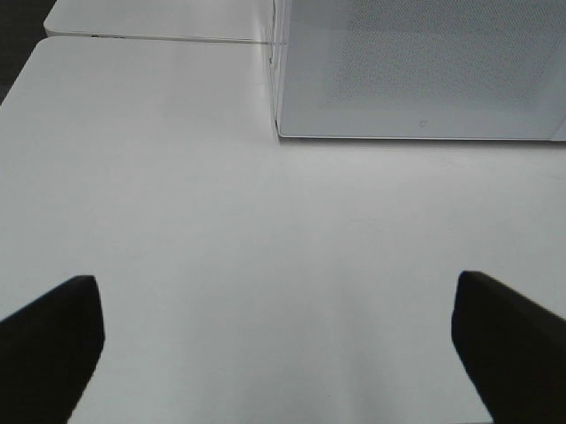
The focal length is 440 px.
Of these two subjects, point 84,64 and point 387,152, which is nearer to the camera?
point 387,152

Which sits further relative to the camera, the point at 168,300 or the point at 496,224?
the point at 496,224

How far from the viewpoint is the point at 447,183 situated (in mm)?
496

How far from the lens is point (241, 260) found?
0.421 m

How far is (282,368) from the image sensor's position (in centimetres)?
35.8

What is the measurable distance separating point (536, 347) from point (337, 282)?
322 millimetres

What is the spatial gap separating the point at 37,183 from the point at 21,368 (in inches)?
17.45

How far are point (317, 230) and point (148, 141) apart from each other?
0.234 metres

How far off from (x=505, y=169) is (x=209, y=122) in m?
0.358

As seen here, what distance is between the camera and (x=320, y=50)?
16.77 inches

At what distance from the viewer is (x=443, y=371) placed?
0.363 meters

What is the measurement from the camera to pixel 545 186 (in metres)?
0.498

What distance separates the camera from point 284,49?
17.34 inches

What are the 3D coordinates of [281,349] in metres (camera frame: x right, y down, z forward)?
(-0.001, 0.113, 0.367)

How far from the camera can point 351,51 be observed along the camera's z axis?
431 millimetres

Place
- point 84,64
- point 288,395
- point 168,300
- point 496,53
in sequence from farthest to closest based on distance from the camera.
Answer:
point 84,64 > point 496,53 > point 168,300 > point 288,395

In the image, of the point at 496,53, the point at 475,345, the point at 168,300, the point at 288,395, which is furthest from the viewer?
the point at 496,53

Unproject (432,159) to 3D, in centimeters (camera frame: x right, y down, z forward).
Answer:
(17.7, -6.2, 52.0)

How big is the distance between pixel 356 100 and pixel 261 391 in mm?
307

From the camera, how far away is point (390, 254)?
430 millimetres

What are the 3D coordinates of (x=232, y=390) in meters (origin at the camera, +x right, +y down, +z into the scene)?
(-0.039, 0.136, 0.344)

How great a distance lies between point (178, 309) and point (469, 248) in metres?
0.284

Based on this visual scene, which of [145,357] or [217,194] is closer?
[145,357]
